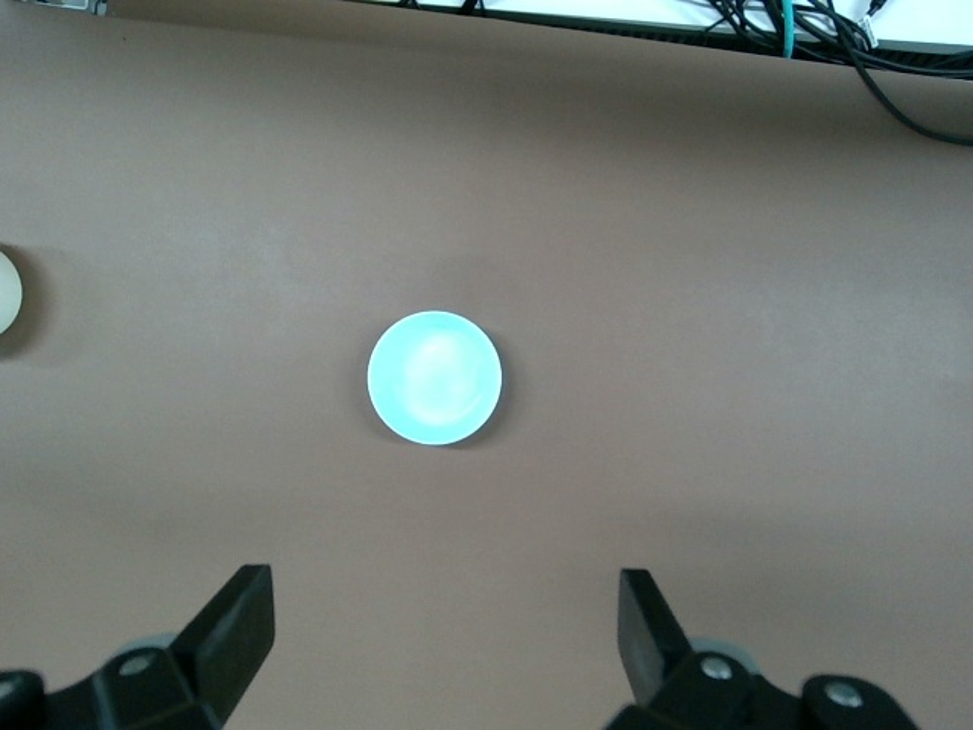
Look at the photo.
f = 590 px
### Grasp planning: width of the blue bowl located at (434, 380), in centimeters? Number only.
12.4

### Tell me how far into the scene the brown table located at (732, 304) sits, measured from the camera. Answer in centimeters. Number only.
56.5

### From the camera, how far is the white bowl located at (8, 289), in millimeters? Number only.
564

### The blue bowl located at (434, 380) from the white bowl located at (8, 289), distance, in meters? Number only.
0.422

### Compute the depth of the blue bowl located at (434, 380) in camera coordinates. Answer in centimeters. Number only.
56.5

